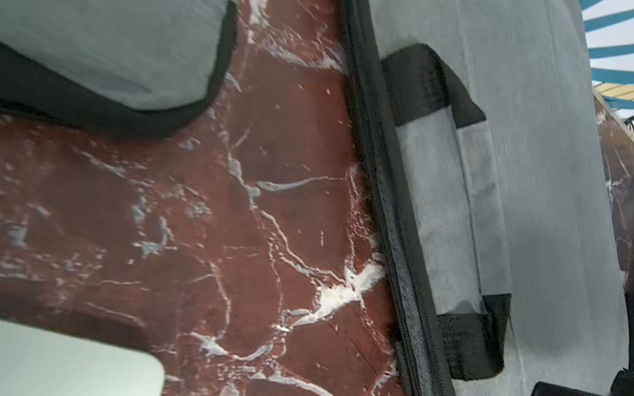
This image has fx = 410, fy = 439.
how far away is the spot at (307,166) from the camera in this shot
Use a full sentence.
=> The distance between the lens and the spot at (307,166) is 9.6 inches.
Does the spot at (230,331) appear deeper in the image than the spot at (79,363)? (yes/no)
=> Yes
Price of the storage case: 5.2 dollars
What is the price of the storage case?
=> 5.2 dollars
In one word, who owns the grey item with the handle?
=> Unknown
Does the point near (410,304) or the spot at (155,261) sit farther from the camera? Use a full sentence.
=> For the point near (410,304) versus the spot at (155,261), the deeper object is the point near (410,304).
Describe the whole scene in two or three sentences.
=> Two grey fabric items with black trim lie on a reddish-brown, marble-patterned surface with white veins. The one on the right has a carrying handle, and part of a pale, round-cornered object shows at the lower left. Something with a blue, white and yellow pattern peeks in at the top right.
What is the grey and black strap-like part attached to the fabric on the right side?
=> It is a carrying handle.
